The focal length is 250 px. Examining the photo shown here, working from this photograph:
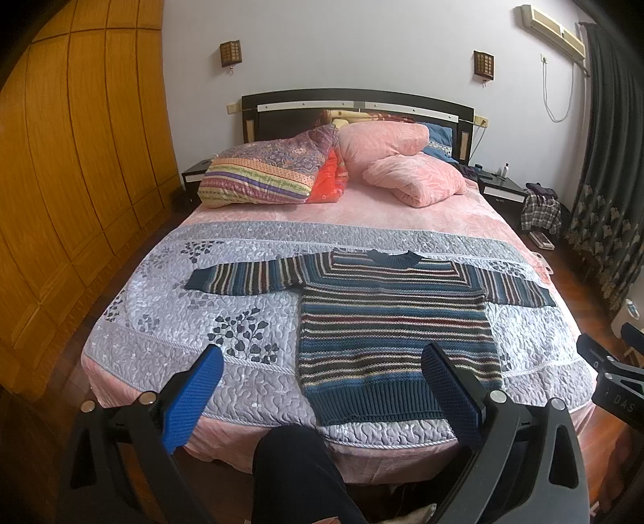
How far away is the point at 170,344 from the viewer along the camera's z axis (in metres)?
0.531

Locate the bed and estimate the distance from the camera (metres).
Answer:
[403, 210], 1.087 metres

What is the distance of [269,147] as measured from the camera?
108.0 cm

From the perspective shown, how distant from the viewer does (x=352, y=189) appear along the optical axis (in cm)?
127.1

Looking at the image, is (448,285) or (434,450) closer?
(434,450)

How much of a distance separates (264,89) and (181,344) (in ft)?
6.713

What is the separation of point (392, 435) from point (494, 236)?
38.75 inches

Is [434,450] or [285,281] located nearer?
[434,450]

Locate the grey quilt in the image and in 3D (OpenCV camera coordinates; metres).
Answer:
(169, 323), at (-0.427, 0.138, 0.584)

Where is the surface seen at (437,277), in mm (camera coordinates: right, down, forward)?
(356, 13, 711)

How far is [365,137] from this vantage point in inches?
44.85

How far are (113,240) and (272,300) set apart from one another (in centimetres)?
174.6

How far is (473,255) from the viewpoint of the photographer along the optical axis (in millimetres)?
812

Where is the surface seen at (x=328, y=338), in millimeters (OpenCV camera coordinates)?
(13, 152, 562)

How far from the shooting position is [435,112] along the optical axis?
5.004 ft

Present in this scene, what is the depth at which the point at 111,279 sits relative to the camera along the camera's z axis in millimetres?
1425

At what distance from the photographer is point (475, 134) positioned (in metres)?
1.583

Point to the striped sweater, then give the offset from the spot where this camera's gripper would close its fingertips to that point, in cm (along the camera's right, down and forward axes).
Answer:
(397, 327), offset (18.3, 9.7, 45.0)

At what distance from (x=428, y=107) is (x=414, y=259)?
157.5 centimetres

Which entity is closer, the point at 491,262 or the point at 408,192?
the point at 491,262
